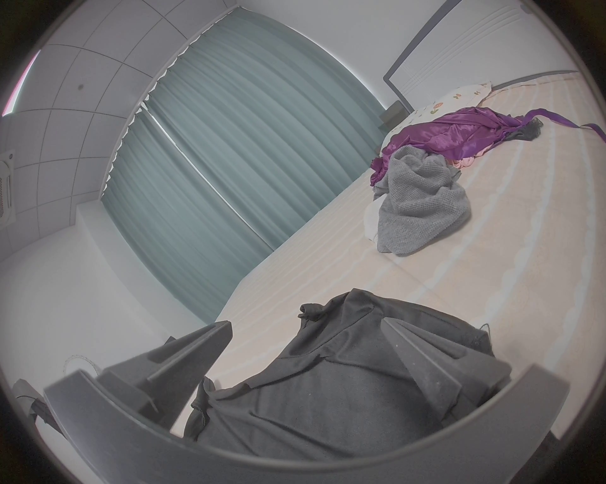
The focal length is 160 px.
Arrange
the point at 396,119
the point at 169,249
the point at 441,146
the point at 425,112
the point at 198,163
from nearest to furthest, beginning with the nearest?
the point at 441,146
the point at 425,112
the point at 396,119
the point at 198,163
the point at 169,249

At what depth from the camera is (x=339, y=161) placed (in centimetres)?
133.1

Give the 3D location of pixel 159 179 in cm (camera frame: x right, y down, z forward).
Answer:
(-159.7, -69.7, 138.4)

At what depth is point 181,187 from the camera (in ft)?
4.648

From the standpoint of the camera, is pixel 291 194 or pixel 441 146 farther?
pixel 291 194

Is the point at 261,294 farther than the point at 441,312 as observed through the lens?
Yes

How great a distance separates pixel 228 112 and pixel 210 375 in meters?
1.841

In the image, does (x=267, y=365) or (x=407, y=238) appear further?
(x=267, y=365)

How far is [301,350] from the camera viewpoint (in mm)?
208

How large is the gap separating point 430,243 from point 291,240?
905 millimetres

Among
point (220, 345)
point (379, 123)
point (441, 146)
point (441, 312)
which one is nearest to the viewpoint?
point (220, 345)

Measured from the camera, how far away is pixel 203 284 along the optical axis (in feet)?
5.870

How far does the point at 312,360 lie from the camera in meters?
0.181

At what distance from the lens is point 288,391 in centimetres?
16.8

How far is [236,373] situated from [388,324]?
37.5 centimetres

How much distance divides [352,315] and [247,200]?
146.9cm

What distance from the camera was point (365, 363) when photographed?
13.7 cm

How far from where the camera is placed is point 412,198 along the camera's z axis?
22.0 cm

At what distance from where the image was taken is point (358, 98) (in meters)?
1.134

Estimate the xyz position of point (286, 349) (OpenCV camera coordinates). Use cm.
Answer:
(-2.4, 15.6, 21.2)

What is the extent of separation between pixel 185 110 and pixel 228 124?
1.890 ft

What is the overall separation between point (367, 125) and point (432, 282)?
62.40 inches

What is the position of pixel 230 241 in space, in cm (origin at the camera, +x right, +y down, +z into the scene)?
(-74.2, -1.2, 159.5)
